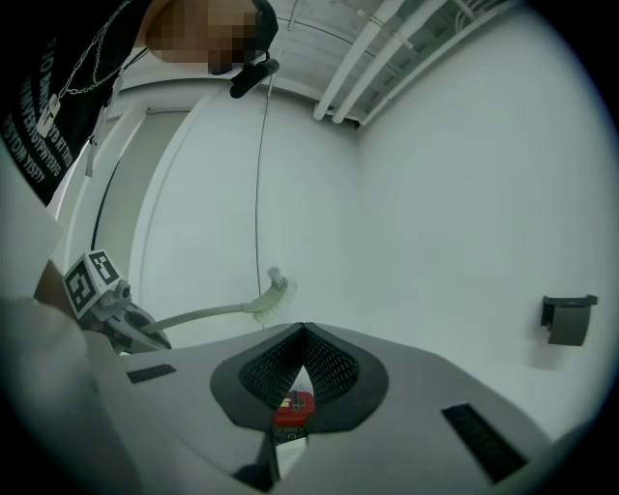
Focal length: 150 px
depth from camera for point (333,136)
[centimetres] Format: JSON
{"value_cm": 114.5}

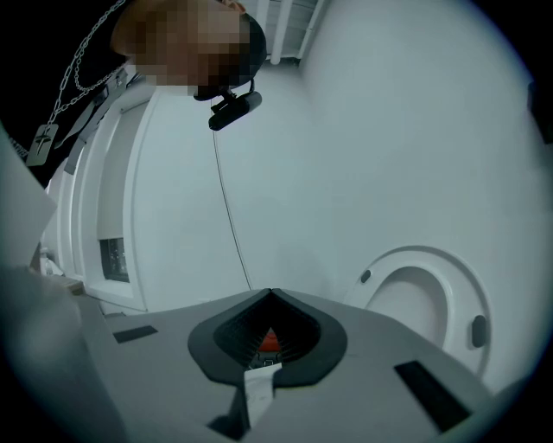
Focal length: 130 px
depth from camera for point (187,283)
[centimetres] Format: JSON
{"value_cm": 69.9}

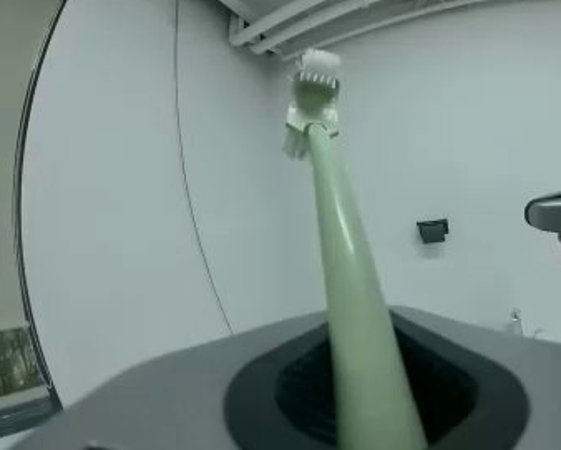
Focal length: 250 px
depth from camera for point (233,246)
[centimetres] Format: JSON
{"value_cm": 157.2}

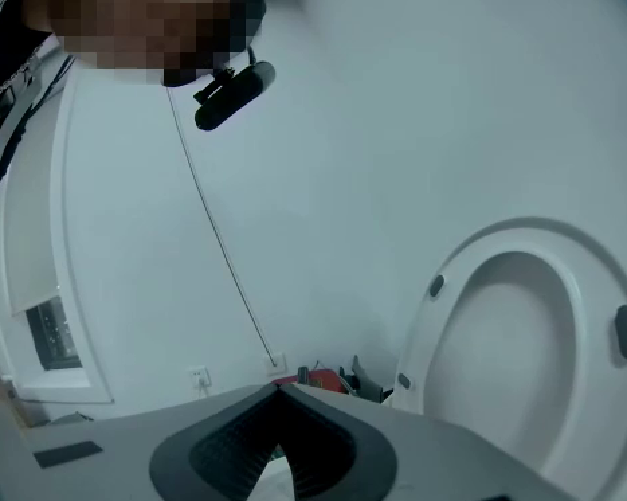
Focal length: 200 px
depth from camera for point (157,274)
[centimetres] Format: JSON
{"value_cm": 65.2}

